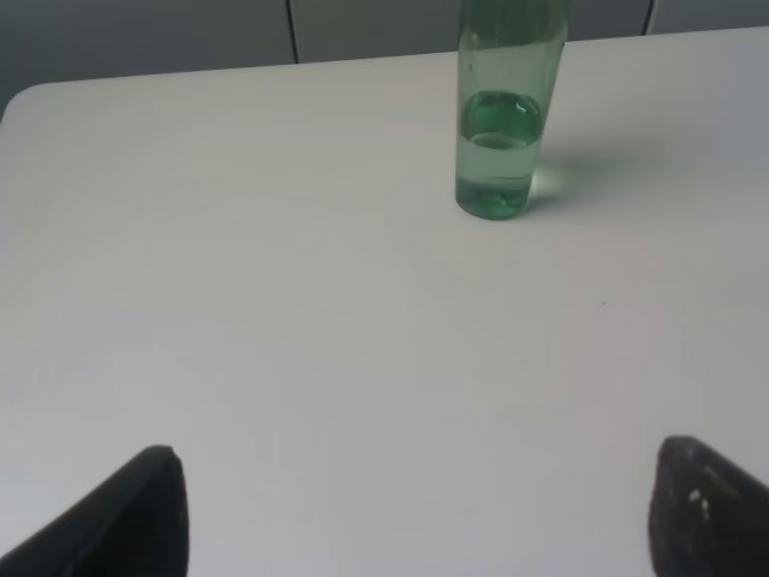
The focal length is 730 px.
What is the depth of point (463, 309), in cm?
45.6
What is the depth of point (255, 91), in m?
0.638
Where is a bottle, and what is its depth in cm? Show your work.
Pixel: (513, 39)
Endpoints: (459, 105), (547, 111)
Span in pixels = √((547 − 459)² + (111 − 105)²) = 88 px
Actual span ≈ 5.5 cm
Distance from the camera = focal length × actual span / span in pixels = 730 × 5.5 / 88 = 45.6 cm
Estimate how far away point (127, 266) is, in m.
0.497
